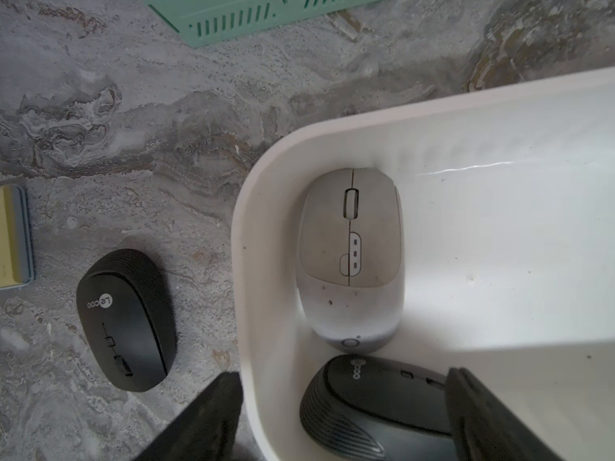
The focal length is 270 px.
Does the white mouse at (351,231) measure less than 3cm from side to side?
No

Looking at this photo, what's the depth of the white mouse at (351,231), in centimetres? Number only.
14.8

